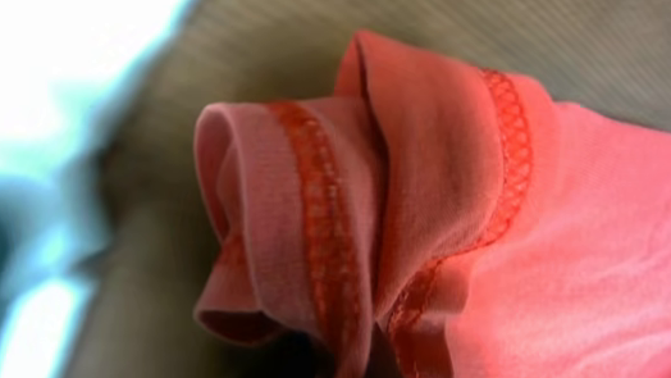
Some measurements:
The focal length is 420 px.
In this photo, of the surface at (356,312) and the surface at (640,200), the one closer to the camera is the surface at (356,312).
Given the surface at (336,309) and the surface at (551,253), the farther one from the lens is the surface at (551,253).
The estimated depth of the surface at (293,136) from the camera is 2.8 inches.
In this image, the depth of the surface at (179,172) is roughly 3.2 inches.
